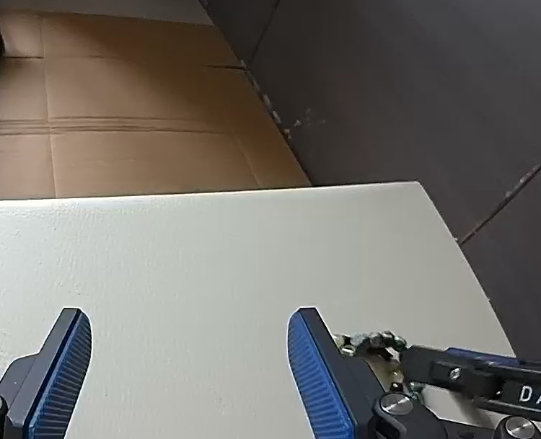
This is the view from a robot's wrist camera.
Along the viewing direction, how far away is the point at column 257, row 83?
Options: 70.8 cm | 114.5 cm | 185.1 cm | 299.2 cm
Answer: 114.5 cm
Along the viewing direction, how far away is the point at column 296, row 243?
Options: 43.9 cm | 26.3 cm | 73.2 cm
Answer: 26.3 cm
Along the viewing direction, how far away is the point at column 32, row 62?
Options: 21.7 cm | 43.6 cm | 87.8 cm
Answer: 87.8 cm
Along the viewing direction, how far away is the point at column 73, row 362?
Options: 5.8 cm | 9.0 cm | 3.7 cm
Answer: 9.0 cm
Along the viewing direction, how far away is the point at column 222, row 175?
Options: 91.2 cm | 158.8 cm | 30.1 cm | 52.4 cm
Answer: 91.2 cm
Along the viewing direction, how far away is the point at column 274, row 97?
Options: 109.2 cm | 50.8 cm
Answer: 109.2 cm
